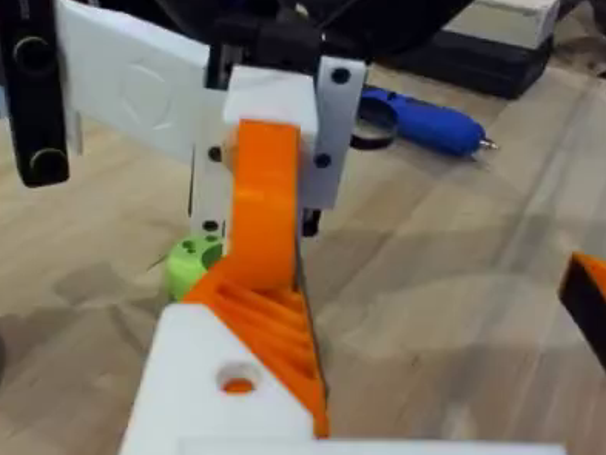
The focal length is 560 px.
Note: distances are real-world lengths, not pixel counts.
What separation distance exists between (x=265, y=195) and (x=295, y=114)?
0.039 meters

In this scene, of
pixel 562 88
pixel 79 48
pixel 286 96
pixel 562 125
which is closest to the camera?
pixel 286 96

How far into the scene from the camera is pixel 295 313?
155 mm

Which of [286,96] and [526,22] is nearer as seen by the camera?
[286,96]

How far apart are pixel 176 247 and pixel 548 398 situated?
28.1 cm

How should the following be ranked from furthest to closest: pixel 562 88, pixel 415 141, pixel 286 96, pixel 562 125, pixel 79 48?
pixel 562 88, pixel 562 125, pixel 415 141, pixel 79 48, pixel 286 96

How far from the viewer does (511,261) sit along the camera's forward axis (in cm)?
47.5

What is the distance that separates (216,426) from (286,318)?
0.108 feet

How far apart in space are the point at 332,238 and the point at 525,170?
0.262 m

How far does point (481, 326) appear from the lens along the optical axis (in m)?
0.409

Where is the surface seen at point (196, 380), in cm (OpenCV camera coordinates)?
(-2.9, 4.2, 15.5)

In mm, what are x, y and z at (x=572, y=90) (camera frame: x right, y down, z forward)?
(398, -202, 829)

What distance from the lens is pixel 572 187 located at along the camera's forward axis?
0.588 meters

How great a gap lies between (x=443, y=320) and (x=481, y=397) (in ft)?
0.228

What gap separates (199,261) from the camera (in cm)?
41.5

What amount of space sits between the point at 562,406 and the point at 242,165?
295mm

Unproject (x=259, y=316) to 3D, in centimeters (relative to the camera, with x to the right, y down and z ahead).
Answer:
(-1.2, 2.4, 15.2)

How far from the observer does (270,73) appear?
21.6 cm

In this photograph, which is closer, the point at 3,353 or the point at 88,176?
the point at 3,353

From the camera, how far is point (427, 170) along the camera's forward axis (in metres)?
0.599

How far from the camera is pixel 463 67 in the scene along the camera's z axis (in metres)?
0.781

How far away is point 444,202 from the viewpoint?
0.545m

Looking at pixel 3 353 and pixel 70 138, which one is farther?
pixel 3 353
